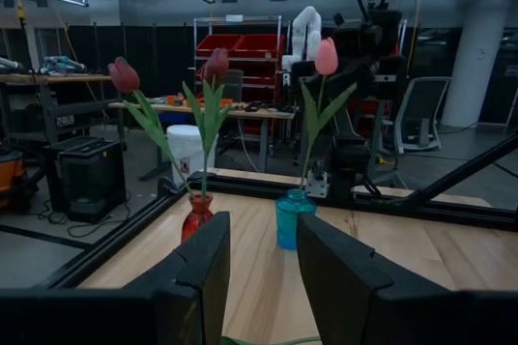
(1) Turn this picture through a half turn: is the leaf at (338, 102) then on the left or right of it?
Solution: Left.
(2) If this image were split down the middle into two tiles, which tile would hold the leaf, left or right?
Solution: Right.
